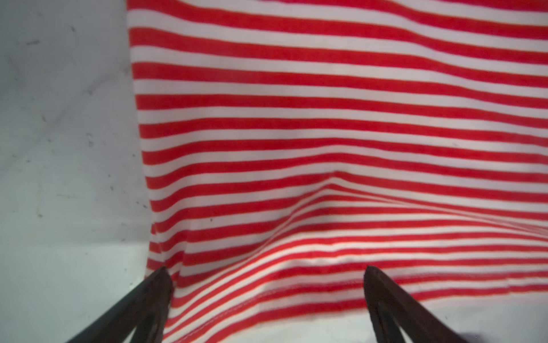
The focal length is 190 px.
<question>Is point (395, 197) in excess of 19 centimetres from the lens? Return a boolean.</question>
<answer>False</answer>
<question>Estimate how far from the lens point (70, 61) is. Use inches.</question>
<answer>3.2 inches.</answer>
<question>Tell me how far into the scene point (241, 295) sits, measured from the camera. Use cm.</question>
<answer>12.4 centimetres.</answer>
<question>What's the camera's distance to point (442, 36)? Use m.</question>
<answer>0.087 metres.</answer>
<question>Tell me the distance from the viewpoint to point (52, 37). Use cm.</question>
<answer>7.9 centimetres.</answer>
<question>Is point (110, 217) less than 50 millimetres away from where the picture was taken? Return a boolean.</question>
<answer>False</answer>
